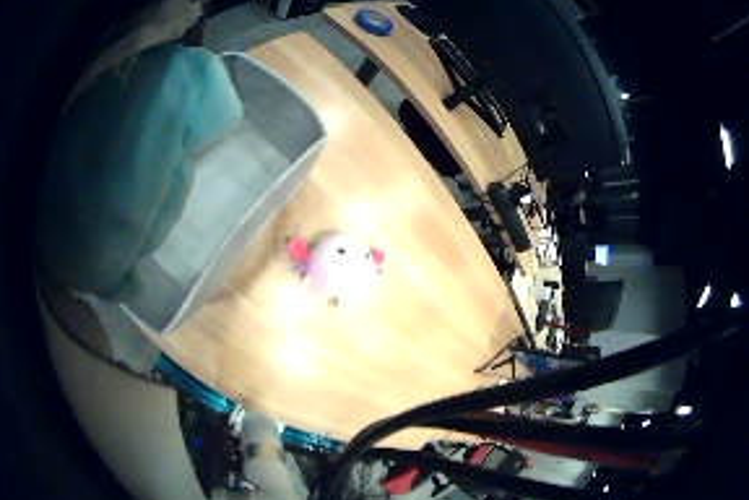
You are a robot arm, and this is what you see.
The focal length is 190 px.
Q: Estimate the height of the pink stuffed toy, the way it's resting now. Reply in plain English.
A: It's 95 millimeters tall.
